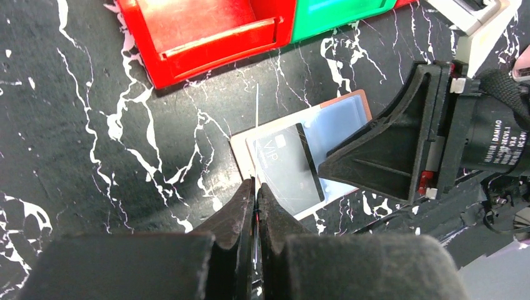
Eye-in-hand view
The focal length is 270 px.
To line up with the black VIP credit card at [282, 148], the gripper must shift right.
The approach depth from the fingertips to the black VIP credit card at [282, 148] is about 8.9 centimeters.
